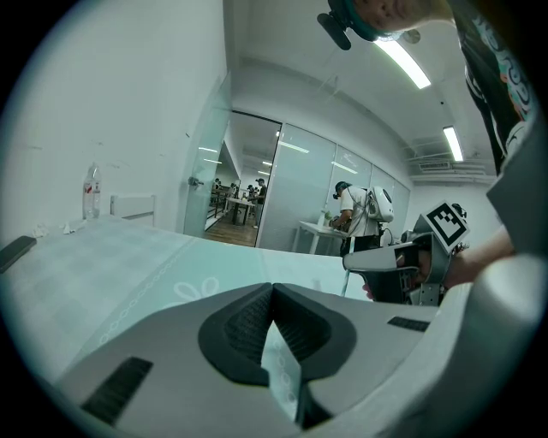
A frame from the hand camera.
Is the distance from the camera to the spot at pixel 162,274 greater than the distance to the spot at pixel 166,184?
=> no
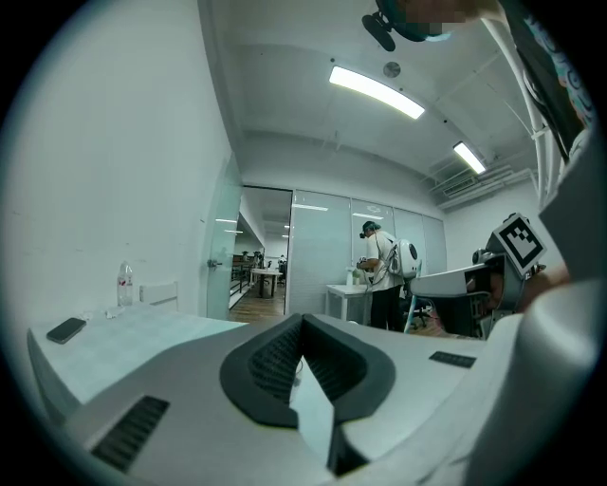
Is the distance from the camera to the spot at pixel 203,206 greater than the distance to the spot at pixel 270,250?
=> no
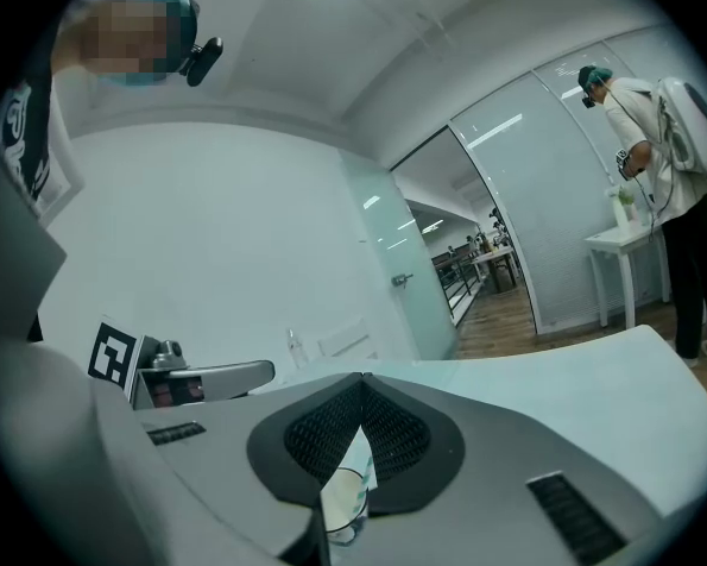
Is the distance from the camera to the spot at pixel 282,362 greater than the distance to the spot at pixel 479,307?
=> no
